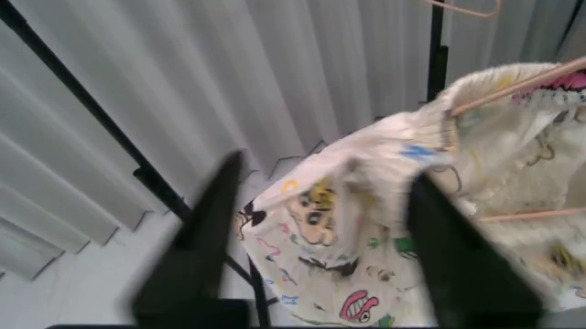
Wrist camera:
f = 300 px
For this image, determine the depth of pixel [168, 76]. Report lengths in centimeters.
117.3
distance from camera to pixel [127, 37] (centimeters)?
104.8
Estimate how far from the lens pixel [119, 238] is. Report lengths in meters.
1.574
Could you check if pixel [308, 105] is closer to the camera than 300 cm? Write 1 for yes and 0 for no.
1
